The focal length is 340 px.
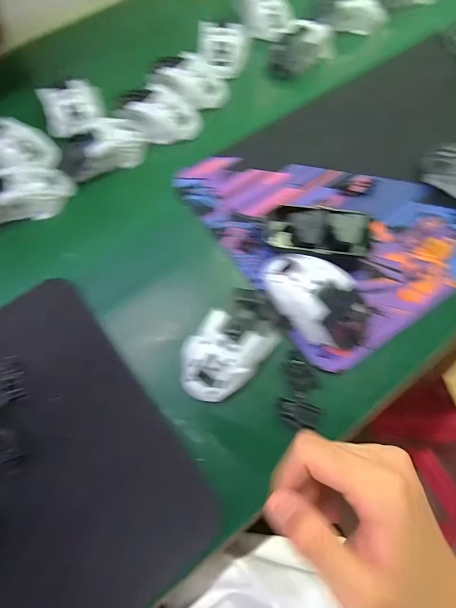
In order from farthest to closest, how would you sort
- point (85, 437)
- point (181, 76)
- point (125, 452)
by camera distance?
point (181, 76)
point (125, 452)
point (85, 437)

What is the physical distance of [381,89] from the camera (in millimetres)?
510

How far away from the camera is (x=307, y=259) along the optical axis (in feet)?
1.12

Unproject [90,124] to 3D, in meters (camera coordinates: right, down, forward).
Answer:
(-0.169, -0.220, 0.416)

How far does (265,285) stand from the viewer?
0.35 meters

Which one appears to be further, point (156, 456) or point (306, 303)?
point (156, 456)

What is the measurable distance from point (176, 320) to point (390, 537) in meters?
0.28

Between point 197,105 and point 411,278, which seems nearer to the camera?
point 411,278

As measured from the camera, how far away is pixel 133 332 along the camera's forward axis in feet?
1.22

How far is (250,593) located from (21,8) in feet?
2.84

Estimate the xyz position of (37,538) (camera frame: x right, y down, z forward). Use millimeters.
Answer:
(-159, 196, 283)

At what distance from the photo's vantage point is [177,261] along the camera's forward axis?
1.330 feet

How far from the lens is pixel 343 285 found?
32.6 centimetres

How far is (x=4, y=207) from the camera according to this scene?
1.271ft

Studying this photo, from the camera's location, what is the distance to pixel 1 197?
0.38 m

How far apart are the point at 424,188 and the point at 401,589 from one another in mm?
391

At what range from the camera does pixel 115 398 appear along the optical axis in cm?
34.4

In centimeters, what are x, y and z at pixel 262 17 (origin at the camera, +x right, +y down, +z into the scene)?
(5.1, -42.5, 50.2)

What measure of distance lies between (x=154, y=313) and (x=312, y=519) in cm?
26.9

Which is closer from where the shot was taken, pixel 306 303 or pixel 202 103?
pixel 306 303

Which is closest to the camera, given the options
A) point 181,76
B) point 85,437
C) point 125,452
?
point 85,437

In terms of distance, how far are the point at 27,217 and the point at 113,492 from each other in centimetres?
32.3

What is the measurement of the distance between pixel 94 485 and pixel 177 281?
0.739 ft
